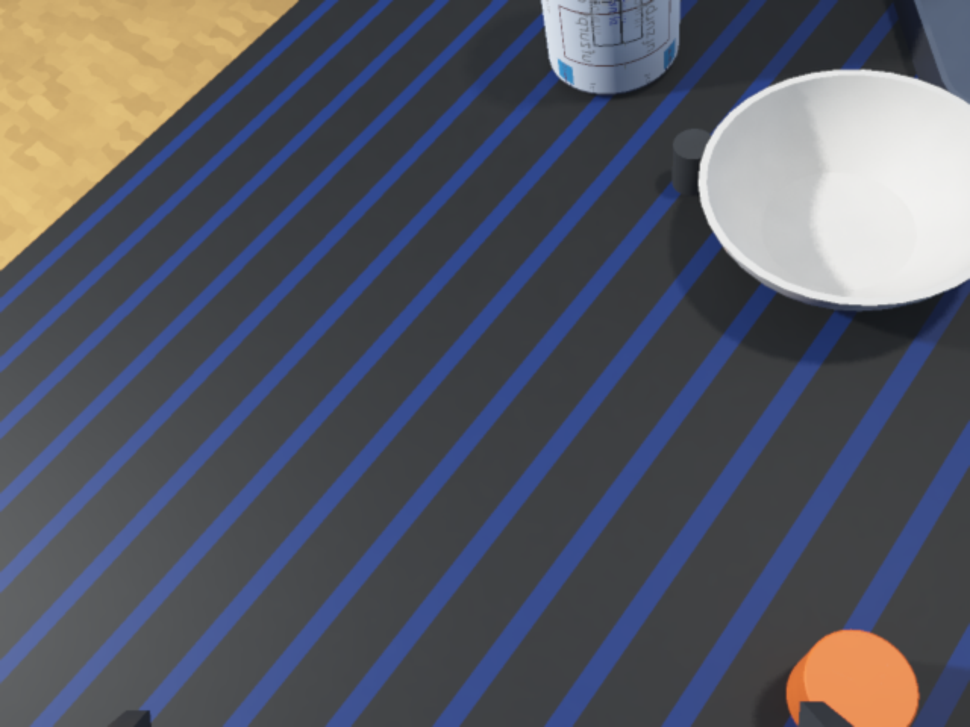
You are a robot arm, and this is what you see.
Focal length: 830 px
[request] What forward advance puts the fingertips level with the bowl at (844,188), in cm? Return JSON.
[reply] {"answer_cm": 24.2}
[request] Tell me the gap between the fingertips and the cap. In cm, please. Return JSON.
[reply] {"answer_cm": 28.1}
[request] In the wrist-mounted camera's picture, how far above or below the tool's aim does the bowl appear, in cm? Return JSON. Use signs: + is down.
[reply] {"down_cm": -9.5}
